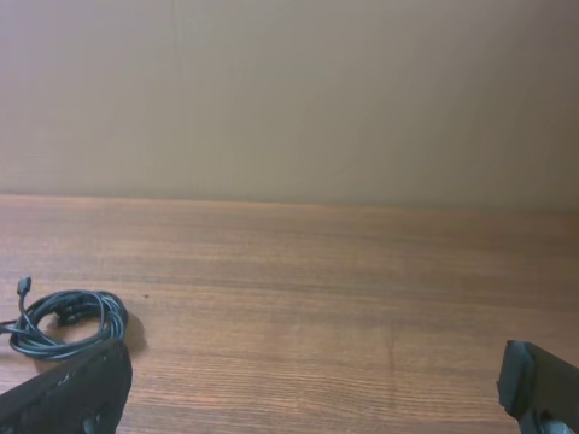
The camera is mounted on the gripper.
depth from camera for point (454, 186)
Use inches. 23.7 inches or so.
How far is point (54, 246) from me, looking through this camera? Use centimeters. Close to 52.3 centimeters.
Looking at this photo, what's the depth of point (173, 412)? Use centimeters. 29.4 centimeters.
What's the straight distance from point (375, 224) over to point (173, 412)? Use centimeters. Around 36.2 centimeters.
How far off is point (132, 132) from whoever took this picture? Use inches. 24.6 inches from the camera.
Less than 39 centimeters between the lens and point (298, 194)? No.
